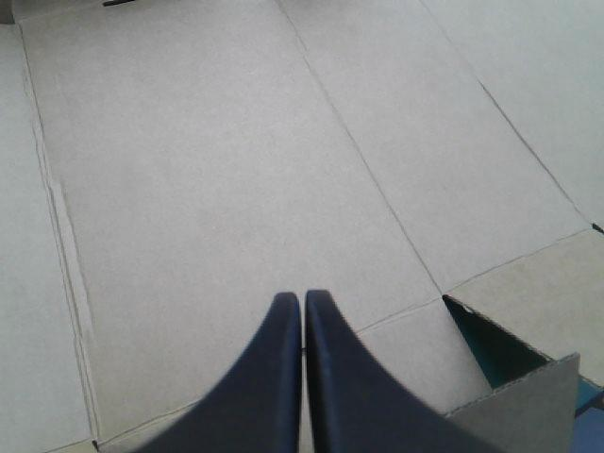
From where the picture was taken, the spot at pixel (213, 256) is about 22 centimetres away.
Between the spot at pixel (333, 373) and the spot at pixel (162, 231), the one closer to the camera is the spot at pixel (333, 373).
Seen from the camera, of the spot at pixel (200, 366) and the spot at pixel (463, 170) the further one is the spot at pixel (463, 170).
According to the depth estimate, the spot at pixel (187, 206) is 23 centimetres from the camera.
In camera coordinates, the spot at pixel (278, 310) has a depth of 10 centimetres.
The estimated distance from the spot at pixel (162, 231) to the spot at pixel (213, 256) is 3 centimetres.
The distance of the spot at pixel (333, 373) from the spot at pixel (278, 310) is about 3 centimetres.
